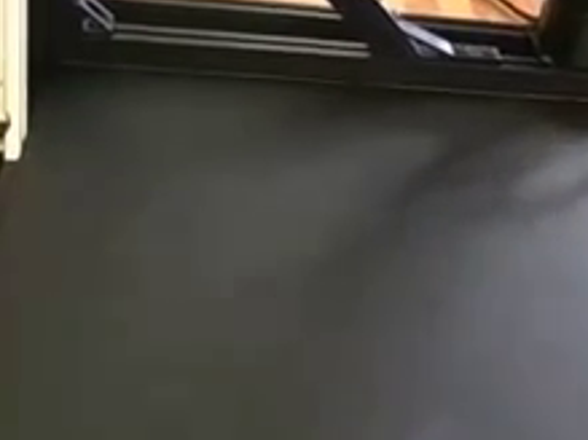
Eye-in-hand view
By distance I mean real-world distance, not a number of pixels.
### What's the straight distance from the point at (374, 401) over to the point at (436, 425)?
roughly 3.1 centimeters

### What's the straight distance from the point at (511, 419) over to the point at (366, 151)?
roughly 22.2 centimeters

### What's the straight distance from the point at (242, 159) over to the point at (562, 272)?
roughly 20.2 centimeters

